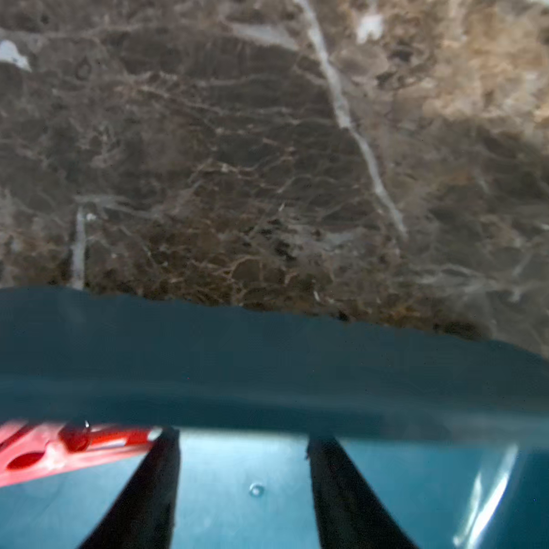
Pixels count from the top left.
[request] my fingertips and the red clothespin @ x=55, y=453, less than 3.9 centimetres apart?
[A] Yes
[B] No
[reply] B
